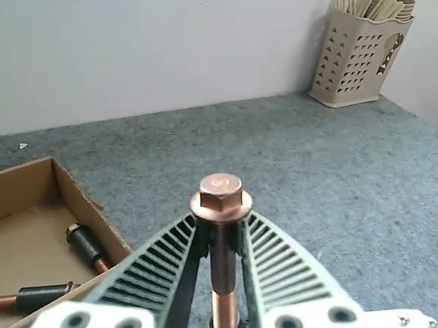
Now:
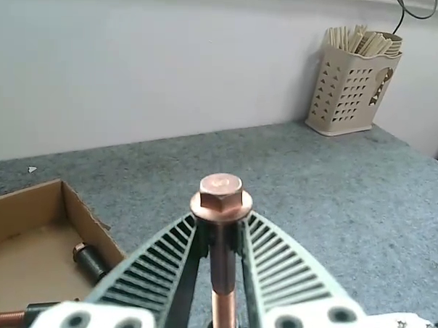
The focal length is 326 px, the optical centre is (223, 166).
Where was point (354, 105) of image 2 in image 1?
[361, 74]
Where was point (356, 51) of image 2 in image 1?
[365, 15]
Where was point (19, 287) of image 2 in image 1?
[11, 270]
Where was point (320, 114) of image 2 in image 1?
[324, 85]
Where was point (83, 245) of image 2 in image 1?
[77, 226]
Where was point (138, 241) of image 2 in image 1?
[134, 221]
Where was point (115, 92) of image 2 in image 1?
[107, 62]
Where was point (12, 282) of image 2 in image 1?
[3, 265]
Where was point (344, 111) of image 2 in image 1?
[350, 81]
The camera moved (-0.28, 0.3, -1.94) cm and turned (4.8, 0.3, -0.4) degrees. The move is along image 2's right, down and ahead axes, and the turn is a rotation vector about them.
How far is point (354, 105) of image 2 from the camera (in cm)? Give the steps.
In image 1: (361, 74)
Lens distortion: small
Without the rotation = (361, 74) rotated by (-4.8, -0.3, 0.4) degrees = (357, 104)
Disparity in x = 357 - 354 = 3 px, too small to triangulate
Estimated depth ≈ 65.4 cm
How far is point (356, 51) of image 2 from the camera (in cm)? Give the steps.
In image 1: (365, 15)
Lens distortion: small
Without the rotation = (365, 15) rotated by (-4.8, -0.3, 0.4) degrees = (359, 48)
Disparity in x = 359 - 356 = 3 px, too small to triangulate
Estimated depth ≈ 65.3 cm
